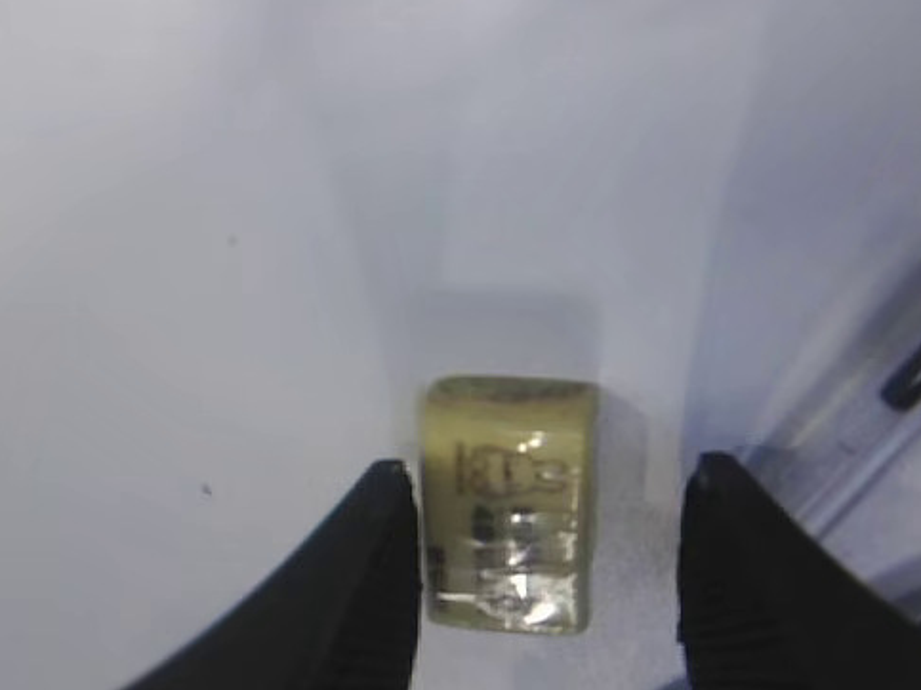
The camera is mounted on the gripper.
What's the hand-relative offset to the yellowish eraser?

Left by 5 mm, down by 0 mm, back by 3 mm.

